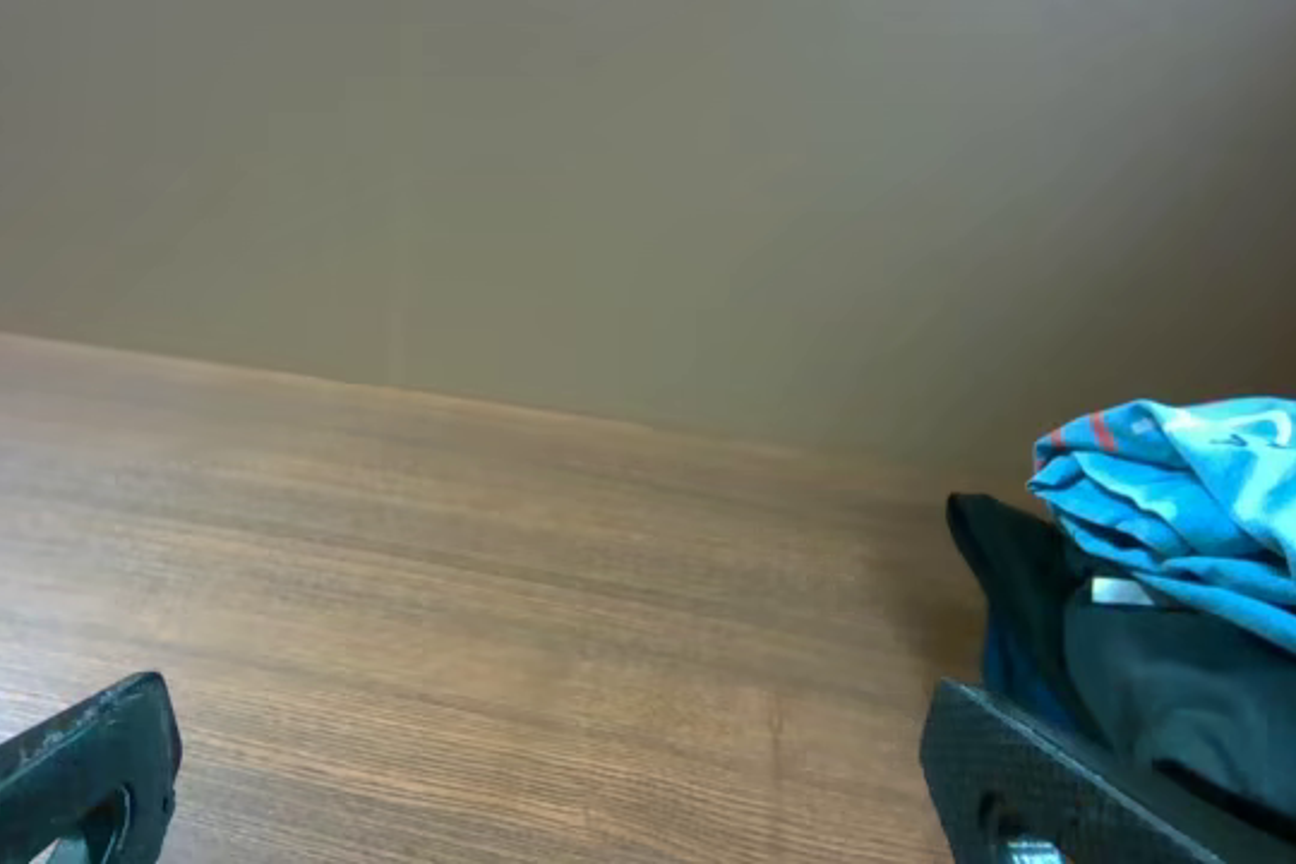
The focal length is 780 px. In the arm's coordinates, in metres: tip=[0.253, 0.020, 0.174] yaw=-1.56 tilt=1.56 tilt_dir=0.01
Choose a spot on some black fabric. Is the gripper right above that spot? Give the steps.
Black fabric: at (1218, 711)
Where the gripper would land: below the image
Offset right in the image ≈ 0.219 m
Offset up in the image ≈ 0.117 m
Image right, in the arm's axes = (cos(yaw), sin(yaw)) = (cos(-1.56), sin(-1.56)) = (0.011, -1.000)
Image up, in the arm's axes = (-sin(yaw), cos(yaw)) = (1.000, 0.011)
Move = offset right × image right + offset up × image up = 0.219 × (0.011, -1.000) + 0.117 × (1.000, 0.011) = (0.119, -0.218) m
Target = tip + move = (0.253, 0.020) + (0.119, -0.218) = (0.372, -0.198) m
Length of the move = √(0.119² + (-0.218)²) = 0.248 m
Lined up (within 0.02 m)? 0.248 ≥ 0.02, so no
